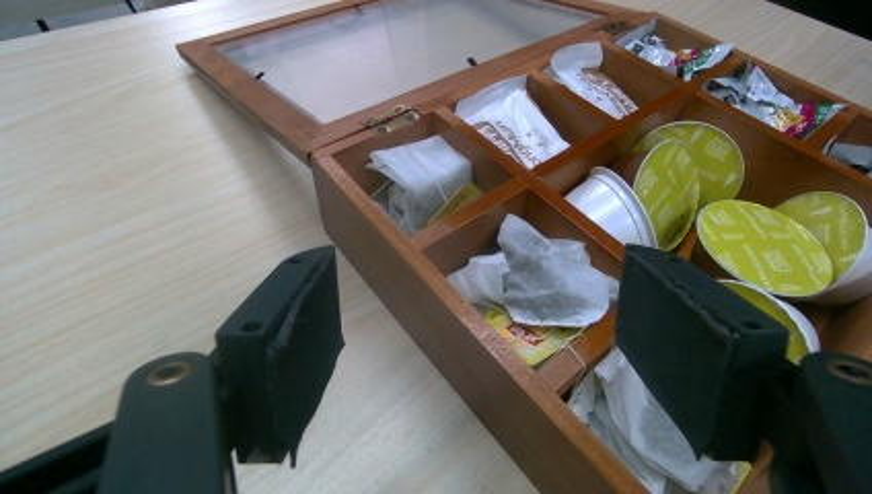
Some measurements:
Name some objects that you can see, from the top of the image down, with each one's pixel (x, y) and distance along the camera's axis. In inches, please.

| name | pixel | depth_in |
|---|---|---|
| white tea bag | [576, 66] | 10.0 |
| wooden tea box | [336, 83] | 11.5 |
| white tea bag | [504, 112] | 9.0 |
| white tea bag | [426, 173] | 7.4 |
| white tea bag | [482, 278] | 6.5 |
| white tea bag | [546, 283] | 6.1 |
| white tea bag | [611, 398] | 5.5 |

